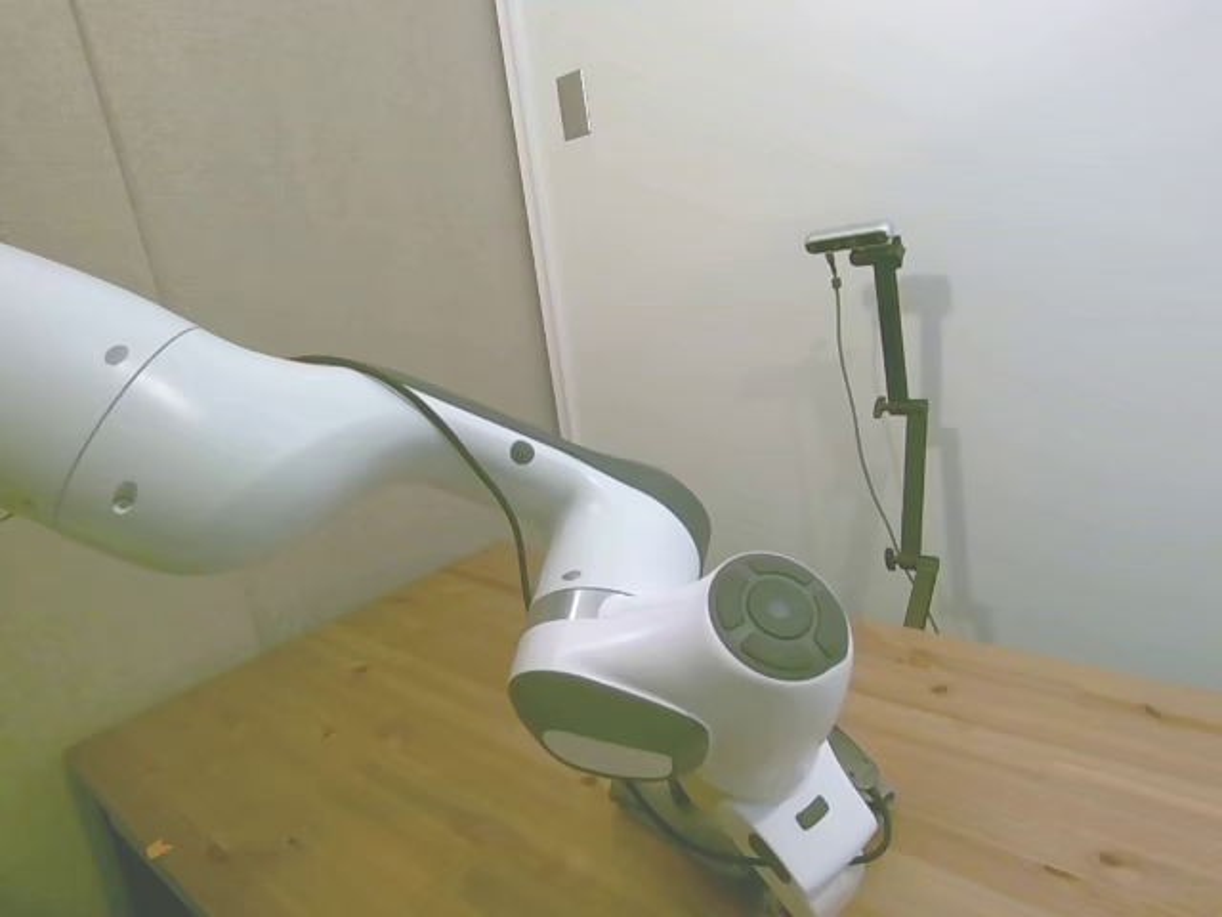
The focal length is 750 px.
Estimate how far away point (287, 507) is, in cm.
33.3
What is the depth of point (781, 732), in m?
0.360
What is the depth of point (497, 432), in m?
0.425
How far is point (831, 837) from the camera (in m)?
0.426
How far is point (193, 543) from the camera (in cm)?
31.6
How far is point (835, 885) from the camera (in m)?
0.438
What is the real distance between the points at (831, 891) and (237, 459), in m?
0.400
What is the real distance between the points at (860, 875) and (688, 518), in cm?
23.8
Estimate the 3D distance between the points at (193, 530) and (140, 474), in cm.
3.0
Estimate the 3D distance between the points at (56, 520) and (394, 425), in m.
0.146
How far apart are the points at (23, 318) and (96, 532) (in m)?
0.089
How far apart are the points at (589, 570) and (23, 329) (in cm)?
27.1
